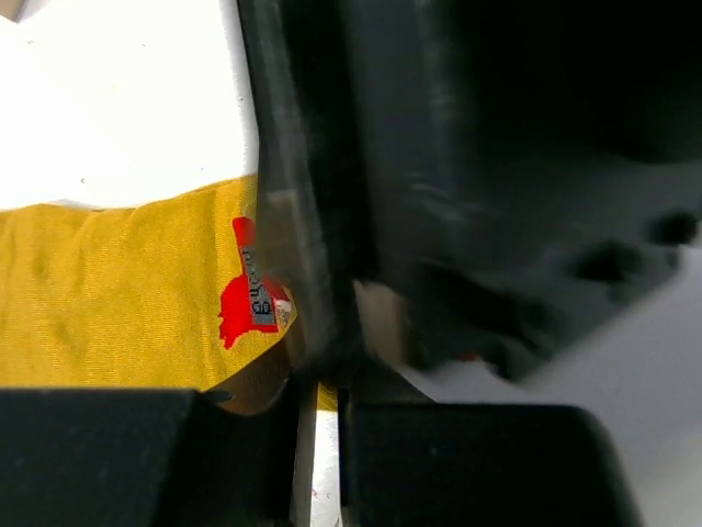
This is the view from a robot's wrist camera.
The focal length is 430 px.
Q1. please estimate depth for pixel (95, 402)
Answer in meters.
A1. roughly 0.034 m

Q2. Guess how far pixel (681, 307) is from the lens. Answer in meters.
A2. roughly 0.128 m

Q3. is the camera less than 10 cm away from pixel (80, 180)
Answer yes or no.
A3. no

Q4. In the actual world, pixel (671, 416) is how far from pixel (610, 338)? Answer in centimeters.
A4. roughly 2.8 cm

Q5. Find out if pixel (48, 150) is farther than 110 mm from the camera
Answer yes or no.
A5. yes

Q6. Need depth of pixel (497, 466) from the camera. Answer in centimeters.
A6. roughly 3.1 cm

